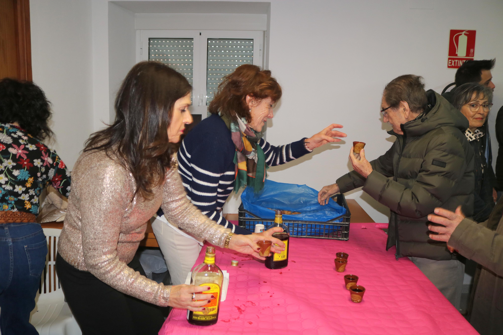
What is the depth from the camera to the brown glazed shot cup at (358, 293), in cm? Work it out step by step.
Opposite edges: (356, 285), (356, 302)
Physical size parallel to the image plane: about 6.5 cm
Apparent size = 302 - 285 = 17 px
Focal length: about 350 px
Distance = focal length * physical size / apparent size = 350 * 6.5 / 17 = 133.8 cm
